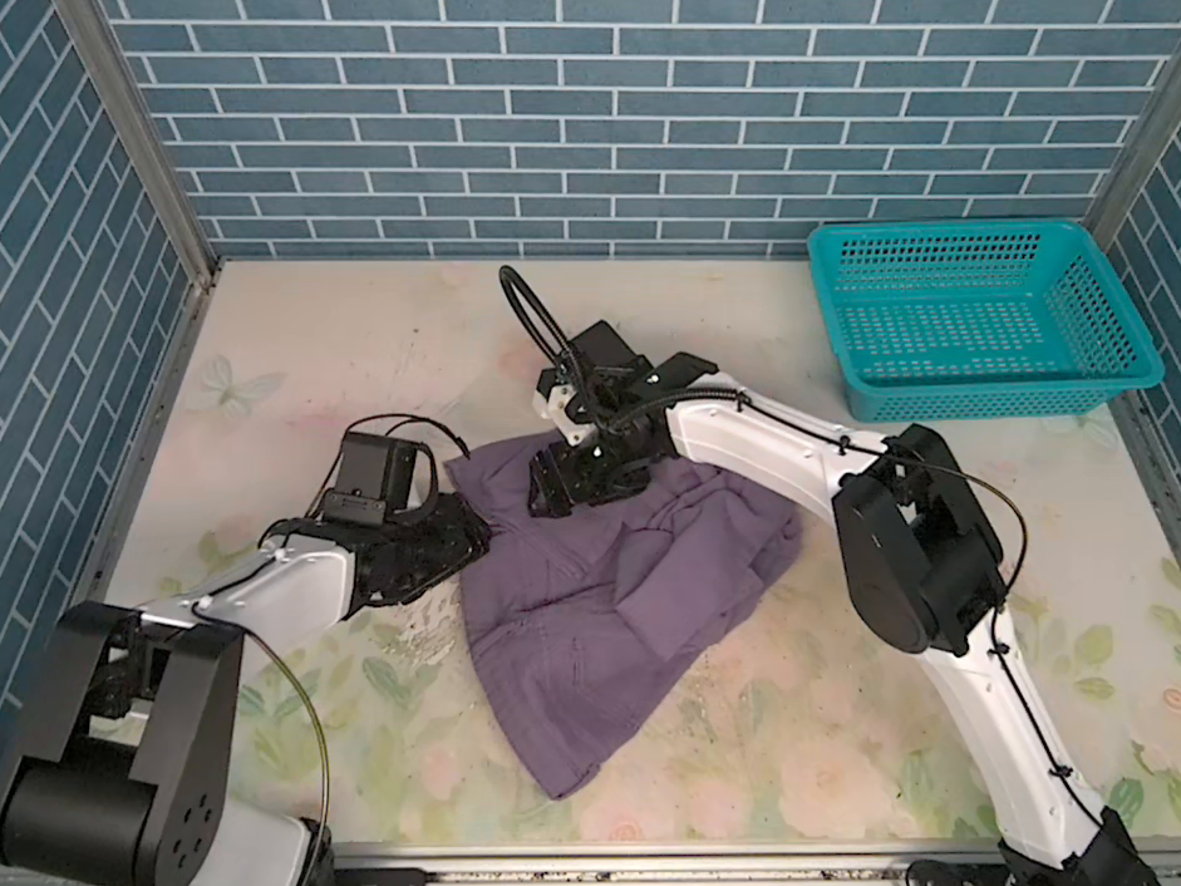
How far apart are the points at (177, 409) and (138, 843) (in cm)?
73.5
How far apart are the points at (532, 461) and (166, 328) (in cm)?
59.2
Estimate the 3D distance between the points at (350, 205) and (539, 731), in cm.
70.6
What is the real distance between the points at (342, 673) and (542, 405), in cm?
32.0
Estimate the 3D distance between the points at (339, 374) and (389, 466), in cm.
39.0
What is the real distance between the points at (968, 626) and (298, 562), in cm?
44.9
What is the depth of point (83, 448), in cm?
99.9
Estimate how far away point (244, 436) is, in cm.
107.5
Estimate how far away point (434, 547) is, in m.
0.827
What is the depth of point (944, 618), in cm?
60.0
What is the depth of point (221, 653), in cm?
46.4
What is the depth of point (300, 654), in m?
0.898
